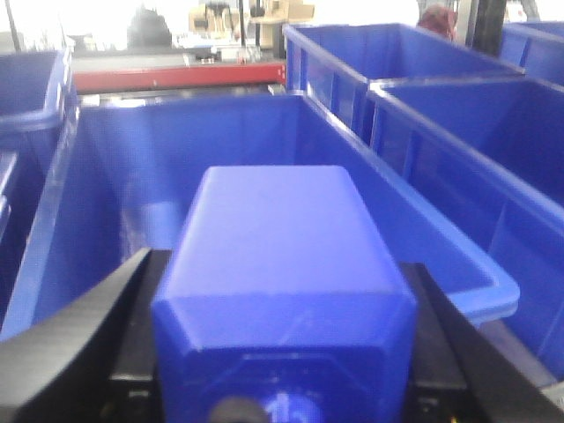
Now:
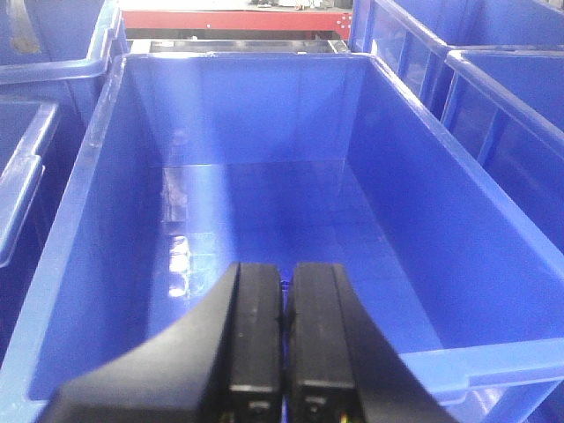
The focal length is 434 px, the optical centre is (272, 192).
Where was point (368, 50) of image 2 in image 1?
[304, 91]
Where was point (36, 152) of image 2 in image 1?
[2, 194]
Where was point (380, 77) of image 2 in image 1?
[312, 111]
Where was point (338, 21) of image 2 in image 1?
[279, 70]
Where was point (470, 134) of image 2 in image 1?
[395, 154]
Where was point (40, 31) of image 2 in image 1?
out of view
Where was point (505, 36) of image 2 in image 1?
[421, 71]
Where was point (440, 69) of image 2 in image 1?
[365, 101]
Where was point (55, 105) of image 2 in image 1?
[15, 153]
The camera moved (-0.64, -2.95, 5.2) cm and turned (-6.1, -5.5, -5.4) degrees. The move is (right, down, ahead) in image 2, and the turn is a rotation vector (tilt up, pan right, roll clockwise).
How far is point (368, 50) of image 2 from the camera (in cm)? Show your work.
In image 1: (304, 91)
Lens distortion: small
Corrected for the turn = (304, 91) rotated by (6.1, 5.5, 5.4) degrees = (360, 45)
Disparity in x = 360 − 368 = -8 px, too small to triangulate
Depth ≈ 96.7 cm
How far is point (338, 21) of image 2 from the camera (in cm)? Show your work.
In image 1: (279, 70)
Lens distortion: small
Corrected for the turn = (279, 70) rotated by (6.1, 5.5, 5.4) degrees = (336, 21)
Disparity in x = 336 − 338 = -2 px, too small to triangulate
Depth ≈ 127.0 cm
